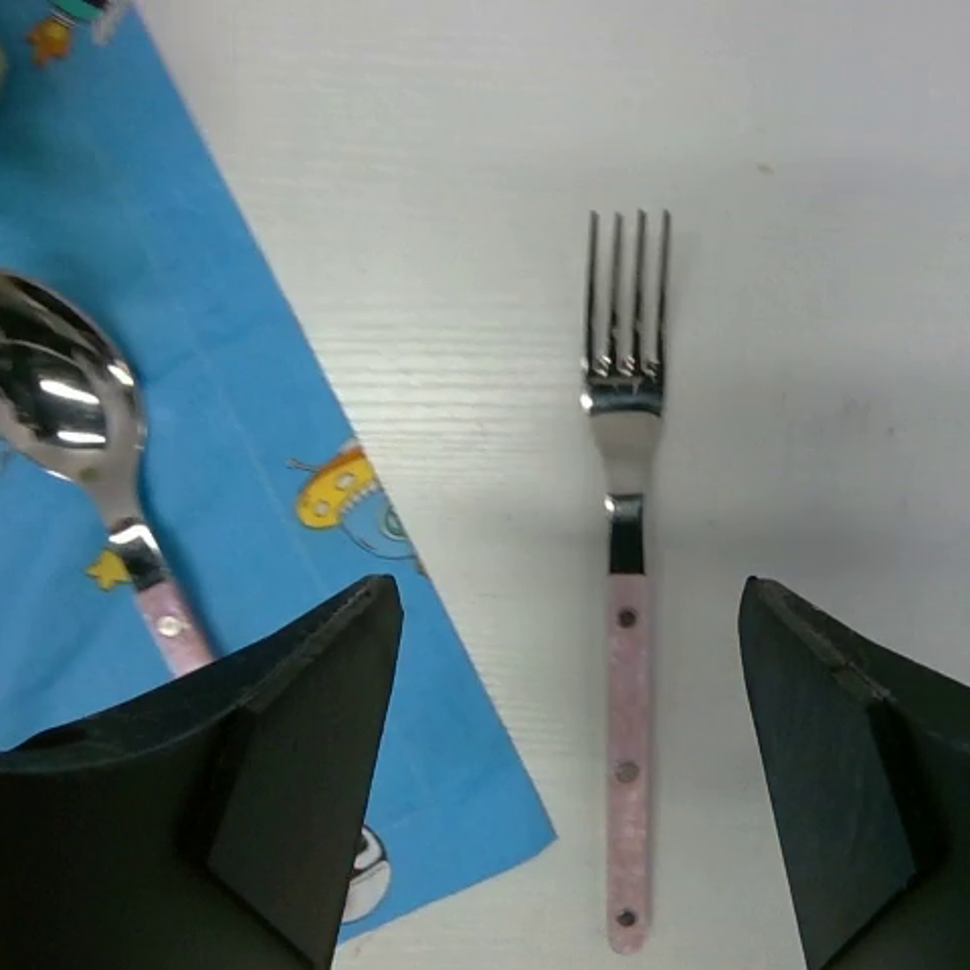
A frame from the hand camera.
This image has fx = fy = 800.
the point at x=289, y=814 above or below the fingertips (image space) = below
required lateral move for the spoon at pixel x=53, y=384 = left
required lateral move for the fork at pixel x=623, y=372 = right
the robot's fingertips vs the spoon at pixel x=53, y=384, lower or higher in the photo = lower
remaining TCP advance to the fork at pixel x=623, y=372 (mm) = 93
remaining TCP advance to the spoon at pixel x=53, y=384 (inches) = 3.1
